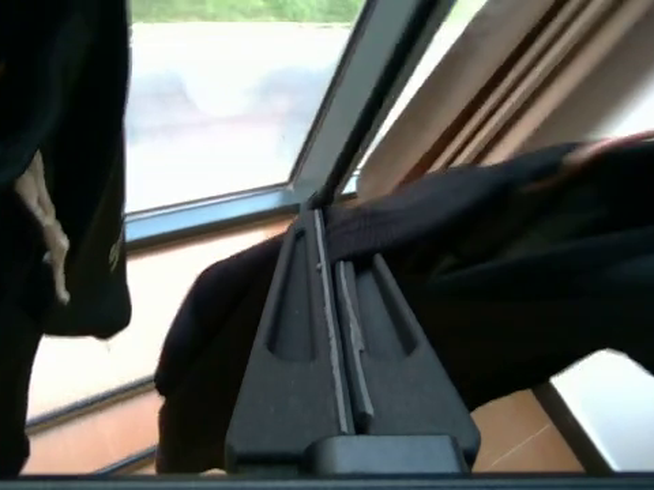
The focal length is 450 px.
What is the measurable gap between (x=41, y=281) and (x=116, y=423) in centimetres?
88.2

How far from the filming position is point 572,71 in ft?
3.088

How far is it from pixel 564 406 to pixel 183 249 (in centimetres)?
130.4

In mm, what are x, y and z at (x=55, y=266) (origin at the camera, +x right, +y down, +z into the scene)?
(-214, 16, 325)

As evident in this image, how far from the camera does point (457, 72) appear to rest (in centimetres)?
95.0

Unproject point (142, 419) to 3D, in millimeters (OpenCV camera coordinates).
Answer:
(-471, 446, 1072)

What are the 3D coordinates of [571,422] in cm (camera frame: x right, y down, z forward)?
(76.2, 55.7, 141.6)

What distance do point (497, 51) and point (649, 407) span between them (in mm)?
1025

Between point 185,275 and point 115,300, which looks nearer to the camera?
point 115,300

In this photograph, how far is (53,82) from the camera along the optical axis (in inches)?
9.54

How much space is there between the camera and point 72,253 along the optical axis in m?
0.345

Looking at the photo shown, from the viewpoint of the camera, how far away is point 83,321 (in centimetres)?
47.2

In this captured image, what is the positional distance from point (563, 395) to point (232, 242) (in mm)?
1166

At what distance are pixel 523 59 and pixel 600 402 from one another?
40.02 inches

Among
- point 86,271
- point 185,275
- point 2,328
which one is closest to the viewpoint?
point 2,328

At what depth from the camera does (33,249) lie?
29.1 centimetres

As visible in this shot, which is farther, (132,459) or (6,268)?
(132,459)

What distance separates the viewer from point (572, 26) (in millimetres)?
866

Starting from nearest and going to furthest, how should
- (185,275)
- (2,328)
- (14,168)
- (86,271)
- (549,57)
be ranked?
(14,168), (2,328), (86,271), (549,57), (185,275)

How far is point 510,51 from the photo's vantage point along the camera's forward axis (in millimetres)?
898

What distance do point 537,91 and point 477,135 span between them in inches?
5.96

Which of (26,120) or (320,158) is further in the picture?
(320,158)

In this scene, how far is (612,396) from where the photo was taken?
50.94 inches
